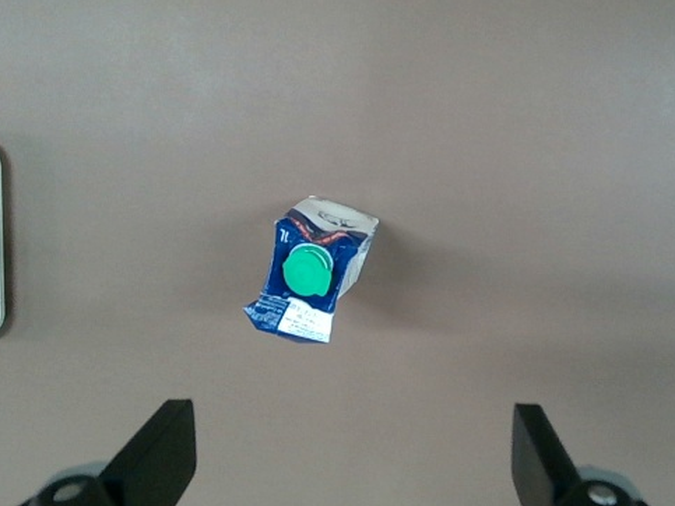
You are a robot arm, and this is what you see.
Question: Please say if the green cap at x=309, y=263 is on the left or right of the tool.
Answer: left

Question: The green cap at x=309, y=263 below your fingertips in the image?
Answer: no

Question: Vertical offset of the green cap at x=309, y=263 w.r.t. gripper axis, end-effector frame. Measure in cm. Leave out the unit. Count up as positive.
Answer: +0.8

